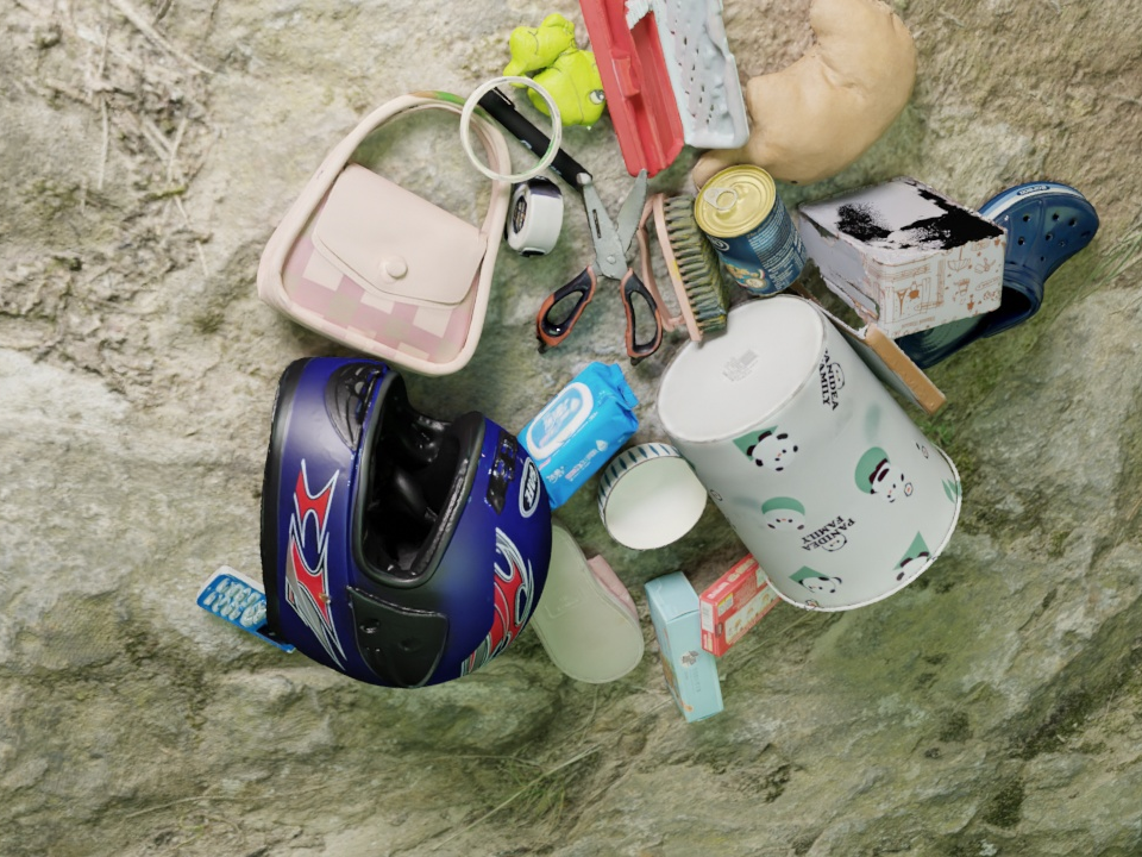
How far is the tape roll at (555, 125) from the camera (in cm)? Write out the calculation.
Edge pixels: (511, 76), (511, 184)
Real size across the line of sight: about 9.0 cm
Size in the image = 184 - 76 = 108 px
Focal length: about 1090 px
Depth = focal length * real size / size in the image = 1090 * 9.0 / 108 = 90.8 cm
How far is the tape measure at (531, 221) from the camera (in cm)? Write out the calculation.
Edge pixels: (534, 177), (534, 255)
Real size across the line of sight: about 6.9 cm
Size in the image = 255 - 177 = 78 px
Depth = focal length * real size / size in the image = 1090 * 6.9 / 78 = 96.4 cm
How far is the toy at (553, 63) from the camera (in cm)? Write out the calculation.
Edge pixels: (511, 32), (604, 109)
Real size across the line of sight: about 10.3 cm
Size in the image = sqrt((604 - 511)^2 + (109 - 32)^2) = 121 px
Depth = focal length * real size / size in the image = 1090 * 10.3 / 121 = 92.8 cm
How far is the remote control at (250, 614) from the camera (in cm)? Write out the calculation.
Edge pixels: (197, 596), (294, 649)
Real size across the line of sight: about 11.3 cm
Size in the image = sqrt((294 - 197)^2 + (649 - 596)^2) = 111 px
Depth = focal length * real size / size in the image = 1090 * 11.3 / 111 = 111.0 cm
